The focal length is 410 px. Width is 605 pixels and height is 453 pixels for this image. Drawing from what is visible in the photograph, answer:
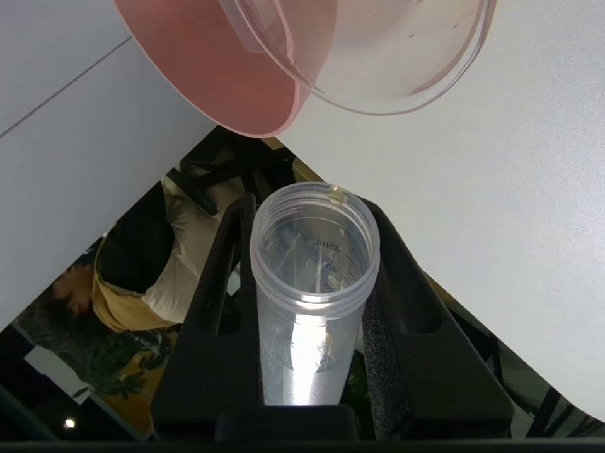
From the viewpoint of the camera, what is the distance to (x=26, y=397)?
8.253 ft

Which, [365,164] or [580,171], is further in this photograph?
[365,164]

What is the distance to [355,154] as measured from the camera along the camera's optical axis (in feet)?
1.132

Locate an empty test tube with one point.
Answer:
(312, 283)

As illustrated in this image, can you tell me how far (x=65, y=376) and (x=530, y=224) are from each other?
3.111 m

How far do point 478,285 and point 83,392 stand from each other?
2.999m

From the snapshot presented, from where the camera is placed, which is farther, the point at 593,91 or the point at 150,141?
the point at 150,141

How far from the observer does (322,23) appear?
197 mm

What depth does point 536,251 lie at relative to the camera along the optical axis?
0.292 meters

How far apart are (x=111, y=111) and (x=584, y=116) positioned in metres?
0.444

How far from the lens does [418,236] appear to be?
1.235 feet

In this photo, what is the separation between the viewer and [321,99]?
0.317 metres

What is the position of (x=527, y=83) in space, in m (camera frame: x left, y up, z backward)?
(-0.110, 0.070, -0.207)

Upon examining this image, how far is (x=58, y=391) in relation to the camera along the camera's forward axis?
259.4 cm

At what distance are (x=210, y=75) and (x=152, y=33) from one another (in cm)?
4.6

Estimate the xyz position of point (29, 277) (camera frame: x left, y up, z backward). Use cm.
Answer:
(38.1, -7.1, -53.7)

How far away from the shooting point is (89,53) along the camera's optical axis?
1.192 feet

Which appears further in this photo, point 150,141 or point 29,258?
point 150,141
